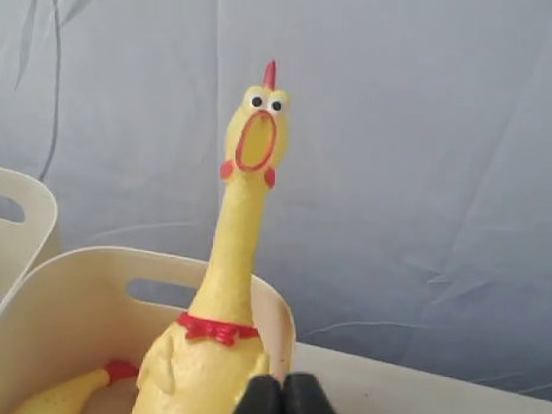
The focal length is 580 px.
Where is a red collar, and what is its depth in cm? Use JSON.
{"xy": [221, 332], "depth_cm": 33.0}
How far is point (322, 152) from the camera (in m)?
0.551
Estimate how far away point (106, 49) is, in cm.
53.3
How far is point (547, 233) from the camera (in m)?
0.552
